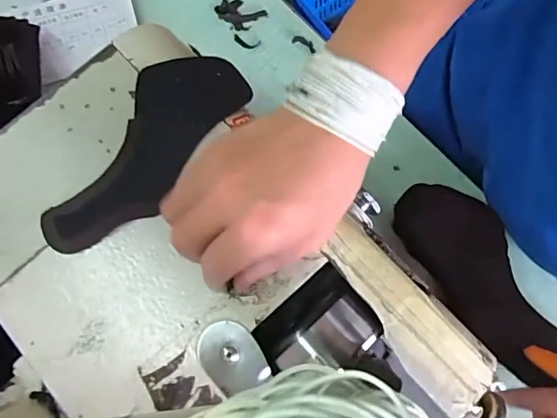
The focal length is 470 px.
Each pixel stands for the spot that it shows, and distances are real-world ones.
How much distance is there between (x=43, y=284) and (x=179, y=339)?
98mm

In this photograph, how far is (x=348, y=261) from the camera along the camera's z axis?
0.306m

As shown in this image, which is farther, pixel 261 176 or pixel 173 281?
pixel 173 281

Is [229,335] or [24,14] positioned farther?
[24,14]

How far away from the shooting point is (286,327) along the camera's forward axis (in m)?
0.301

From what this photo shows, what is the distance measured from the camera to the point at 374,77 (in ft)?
0.787

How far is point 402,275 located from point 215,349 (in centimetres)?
12.7

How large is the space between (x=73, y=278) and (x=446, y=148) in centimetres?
35.0

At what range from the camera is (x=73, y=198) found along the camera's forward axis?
31.9 cm

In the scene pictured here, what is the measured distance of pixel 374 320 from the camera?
300 mm

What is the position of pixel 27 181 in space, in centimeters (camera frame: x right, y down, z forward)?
(-17.4, -1.9, 32.3)

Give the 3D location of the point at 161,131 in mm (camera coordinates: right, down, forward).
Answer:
(-80, -53, 319)

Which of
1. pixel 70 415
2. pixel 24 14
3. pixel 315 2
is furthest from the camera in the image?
pixel 315 2

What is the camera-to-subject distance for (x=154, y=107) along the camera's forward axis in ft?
1.061

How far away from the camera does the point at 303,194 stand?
239 mm

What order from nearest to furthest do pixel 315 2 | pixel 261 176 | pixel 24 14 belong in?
1. pixel 261 176
2. pixel 24 14
3. pixel 315 2

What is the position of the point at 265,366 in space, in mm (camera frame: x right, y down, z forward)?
(-8, 97, 292)

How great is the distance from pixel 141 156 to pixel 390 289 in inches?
7.29

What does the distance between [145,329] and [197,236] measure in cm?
8.5

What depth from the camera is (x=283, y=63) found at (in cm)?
48.6

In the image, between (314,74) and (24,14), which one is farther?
(24,14)

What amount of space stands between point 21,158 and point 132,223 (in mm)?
96

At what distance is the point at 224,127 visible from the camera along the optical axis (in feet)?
1.071
